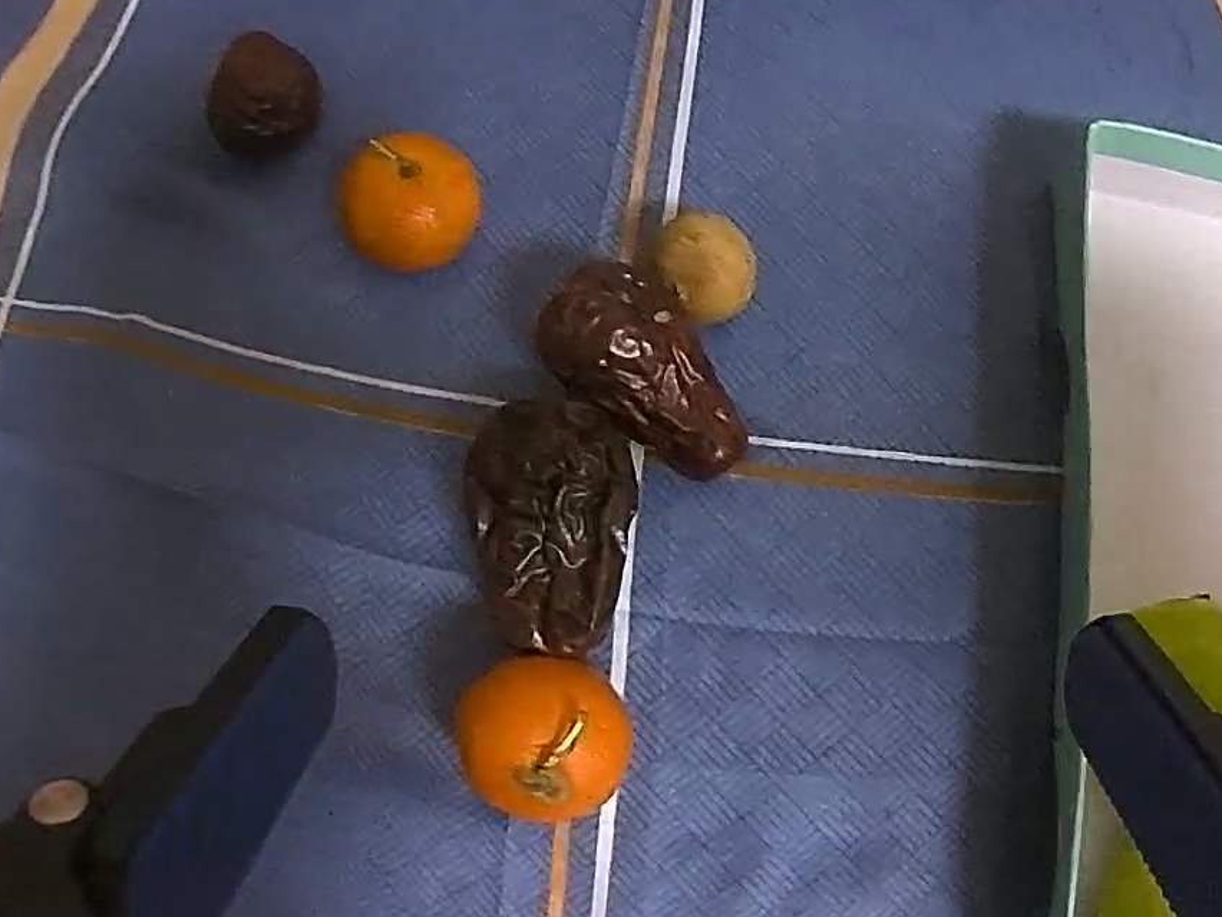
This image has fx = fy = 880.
Suppose the image is a map with north at the bottom. Is the dark round fruit @ x=260, y=93 north of the small yellowish fruit @ x=707, y=269? Answer: no
If the dark round fruit @ x=260, y=93 and the small yellowish fruit @ x=707, y=269 exchange spots in this image, where does the dark round fruit @ x=260, y=93 sit relative to the small yellowish fruit @ x=707, y=269, left or right? Answer: right
If someone pokes the right side of the dark round fruit @ x=260, y=93 from the camera's perspective, does it slide farther or closer with respect to the small yellowish fruit @ x=707, y=269? Answer: farther
